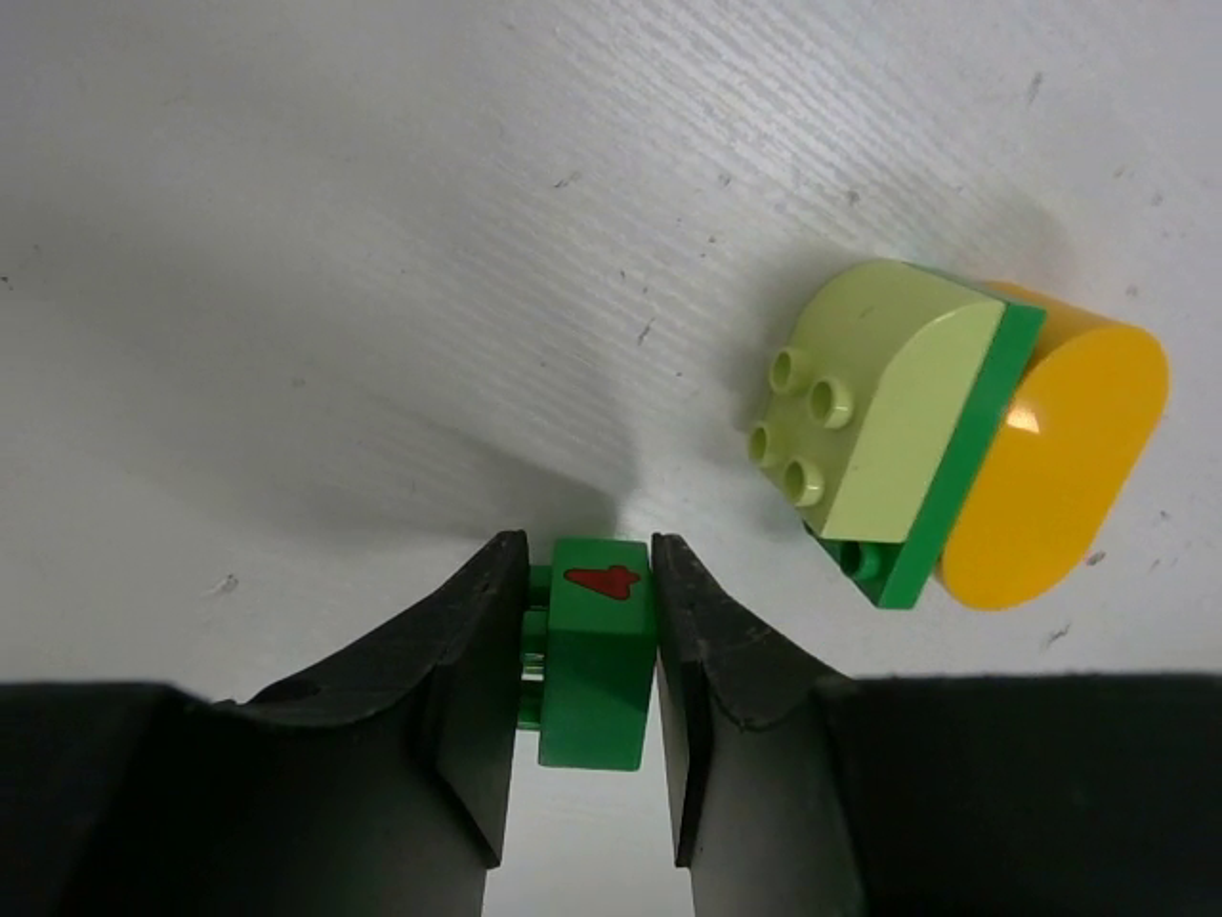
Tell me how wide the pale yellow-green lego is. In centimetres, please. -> roughly 3.5 centimetres
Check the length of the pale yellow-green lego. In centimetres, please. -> close to 5.1 centimetres
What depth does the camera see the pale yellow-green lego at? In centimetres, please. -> That's 12.5 centimetres.
